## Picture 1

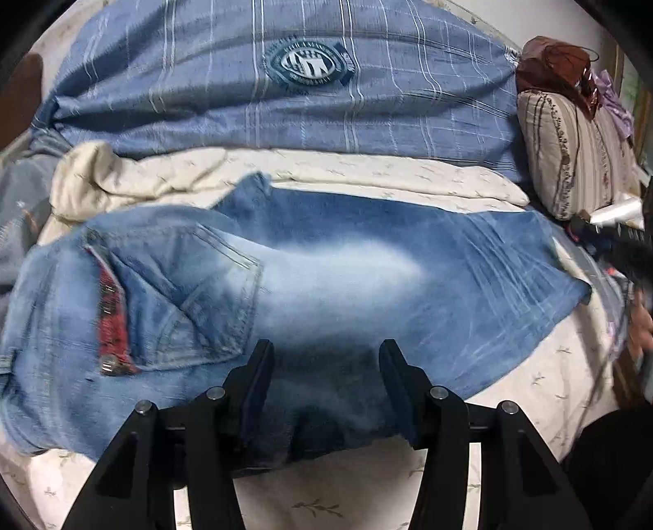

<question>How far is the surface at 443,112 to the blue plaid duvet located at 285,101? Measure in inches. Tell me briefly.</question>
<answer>Just about 12.4 inches.</answer>
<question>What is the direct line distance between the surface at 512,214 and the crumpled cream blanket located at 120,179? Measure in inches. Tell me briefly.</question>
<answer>Best guess: 21.3 inches.</answer>
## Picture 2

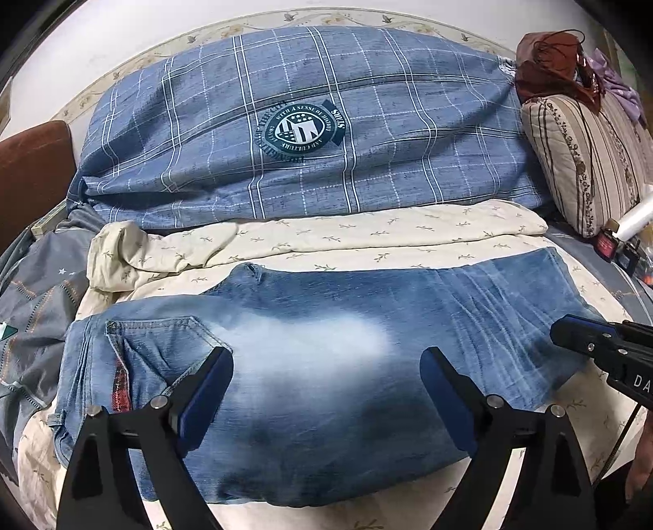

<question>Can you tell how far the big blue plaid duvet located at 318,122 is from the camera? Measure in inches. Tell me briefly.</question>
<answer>Close to 15.6 inches.</answer>
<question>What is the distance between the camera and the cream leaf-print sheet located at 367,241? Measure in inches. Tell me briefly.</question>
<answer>13.5 inches, roughly.</answer>
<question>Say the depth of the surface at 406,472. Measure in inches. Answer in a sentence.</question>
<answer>The surface at 406,472 sits about 4.2 inches away.</answer>
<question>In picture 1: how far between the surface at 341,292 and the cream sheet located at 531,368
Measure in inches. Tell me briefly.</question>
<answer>Approximately 7.6 inches.</answer>
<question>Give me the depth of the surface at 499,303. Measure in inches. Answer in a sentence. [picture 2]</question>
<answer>The camera is 8.1 inches from the surface at 499,303.</answer>
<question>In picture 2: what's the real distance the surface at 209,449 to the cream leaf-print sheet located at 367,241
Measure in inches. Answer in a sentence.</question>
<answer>The distance is about 11.9 inches.</answer>
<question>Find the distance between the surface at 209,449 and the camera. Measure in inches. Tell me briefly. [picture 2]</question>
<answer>Around 4.7 inches.</answer>
